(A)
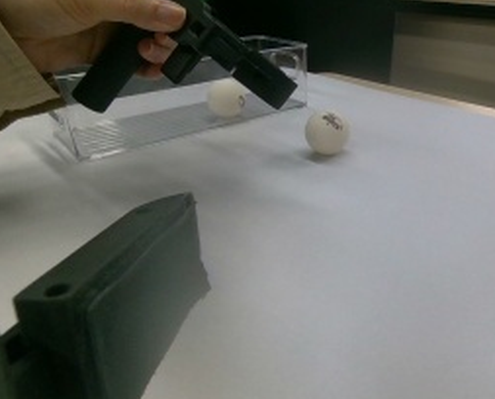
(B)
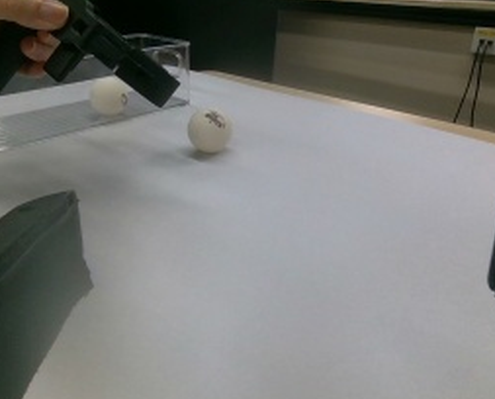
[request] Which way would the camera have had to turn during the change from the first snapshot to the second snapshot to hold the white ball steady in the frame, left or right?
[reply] left
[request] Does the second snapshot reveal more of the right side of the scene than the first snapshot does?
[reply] yes
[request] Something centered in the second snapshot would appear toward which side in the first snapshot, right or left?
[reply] right
